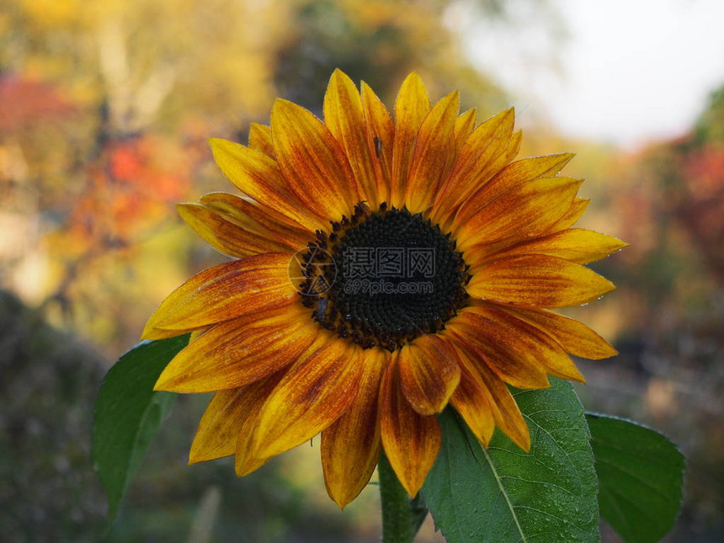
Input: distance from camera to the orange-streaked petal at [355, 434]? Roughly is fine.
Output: Around 12 inches.
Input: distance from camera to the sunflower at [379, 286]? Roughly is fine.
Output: Around 14 inches.
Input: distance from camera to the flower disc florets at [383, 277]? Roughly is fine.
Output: Around 14 inches.
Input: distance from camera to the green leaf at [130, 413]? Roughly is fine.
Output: Around 14 inches.
